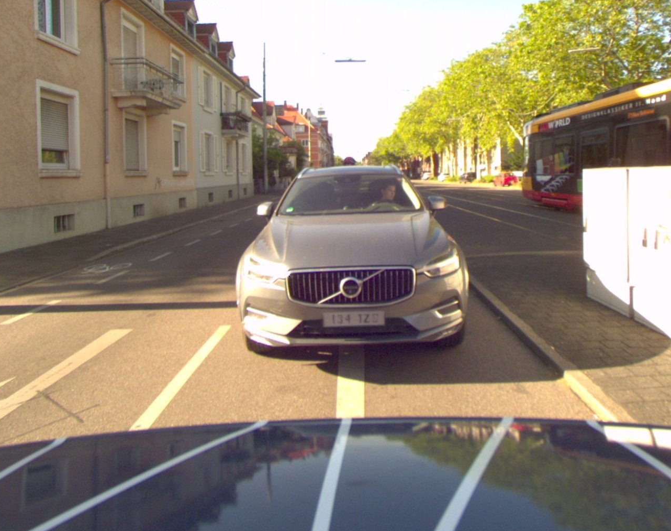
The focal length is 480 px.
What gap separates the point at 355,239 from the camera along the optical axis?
14.2 feet

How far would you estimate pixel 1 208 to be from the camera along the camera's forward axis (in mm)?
10021

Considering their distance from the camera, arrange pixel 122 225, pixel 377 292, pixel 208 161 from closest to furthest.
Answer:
1. pixel 377 292
2. pixel 122 225
3. pixel 208 161

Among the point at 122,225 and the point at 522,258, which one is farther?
the point at 122,225

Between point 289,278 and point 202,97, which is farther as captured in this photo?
point 202,97

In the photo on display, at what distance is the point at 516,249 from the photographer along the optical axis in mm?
9238

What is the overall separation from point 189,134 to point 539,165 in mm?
14641

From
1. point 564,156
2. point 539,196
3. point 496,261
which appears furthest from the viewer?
point 539,196

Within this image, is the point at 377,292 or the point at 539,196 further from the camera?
the point at 539,196

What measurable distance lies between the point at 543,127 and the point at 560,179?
90.8 inches

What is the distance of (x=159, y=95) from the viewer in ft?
56.0

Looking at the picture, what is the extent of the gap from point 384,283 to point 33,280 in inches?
298

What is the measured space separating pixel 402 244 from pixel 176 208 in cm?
1702

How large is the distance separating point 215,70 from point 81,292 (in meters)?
19.7

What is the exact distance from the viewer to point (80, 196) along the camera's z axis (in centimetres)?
1281

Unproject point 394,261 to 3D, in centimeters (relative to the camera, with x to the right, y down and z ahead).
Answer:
(46, -4, 372)

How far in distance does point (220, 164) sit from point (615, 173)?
775 inches

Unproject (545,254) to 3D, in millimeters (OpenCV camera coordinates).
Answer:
(3792, -222, 8563)

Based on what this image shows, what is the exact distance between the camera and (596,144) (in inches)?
499

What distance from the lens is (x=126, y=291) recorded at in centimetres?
763

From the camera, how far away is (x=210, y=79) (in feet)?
78.3

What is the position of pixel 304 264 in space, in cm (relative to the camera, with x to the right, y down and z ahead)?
(-23, -2, 374)

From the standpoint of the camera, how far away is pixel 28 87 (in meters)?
10.4
